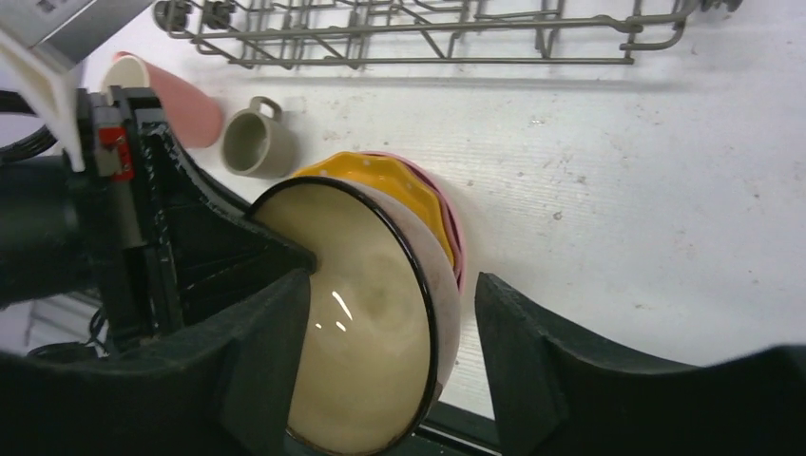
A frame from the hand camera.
If this photo were rotated 90 degrees clockwise, would the handle at (275, 106) end up nearer the top or bottom?
Top.
If this photo were mirrored side-to-side, on which side of centre would the pink ceramic cup at (182, 109) be: right or left?
Right.
Would the pink ceramic cup at (182, 109) survive a crop that discards the left half of the image?
No.
